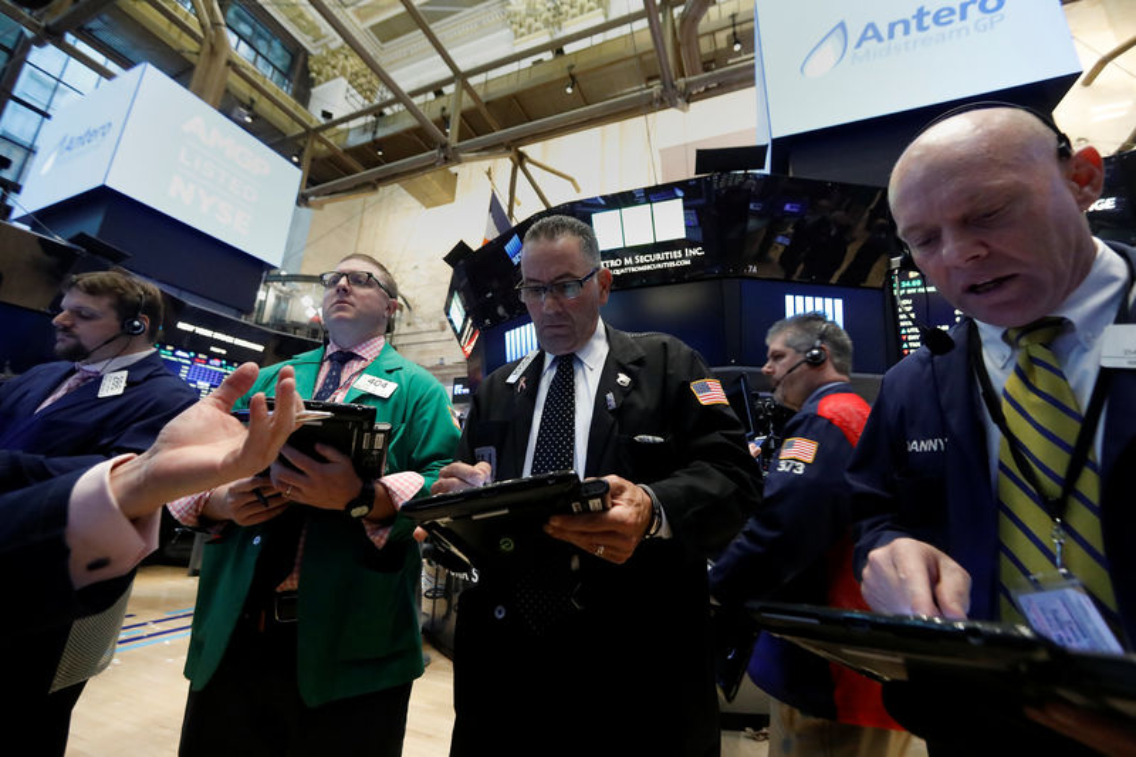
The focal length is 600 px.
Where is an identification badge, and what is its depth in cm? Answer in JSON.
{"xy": [1065, 615], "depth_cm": 58.0}
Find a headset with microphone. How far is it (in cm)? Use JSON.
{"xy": [127, 325], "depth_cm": 138.5}
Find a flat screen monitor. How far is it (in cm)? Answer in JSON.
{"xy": [817, 300], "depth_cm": 287.3}
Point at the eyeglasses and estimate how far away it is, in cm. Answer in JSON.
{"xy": [554, 289], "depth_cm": 101.6}
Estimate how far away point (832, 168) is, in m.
2.94
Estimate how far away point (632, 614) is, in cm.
84.8
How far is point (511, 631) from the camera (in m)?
0.87
